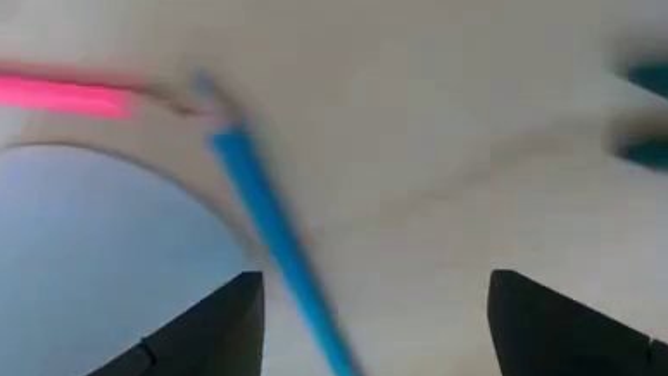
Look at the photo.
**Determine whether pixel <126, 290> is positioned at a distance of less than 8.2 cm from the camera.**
No

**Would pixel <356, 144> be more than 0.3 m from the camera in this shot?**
No

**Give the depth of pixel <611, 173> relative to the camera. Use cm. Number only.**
12.7

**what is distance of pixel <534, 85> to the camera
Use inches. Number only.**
4.6

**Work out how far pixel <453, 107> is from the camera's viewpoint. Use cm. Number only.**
12.4

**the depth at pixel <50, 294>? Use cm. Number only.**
13.0

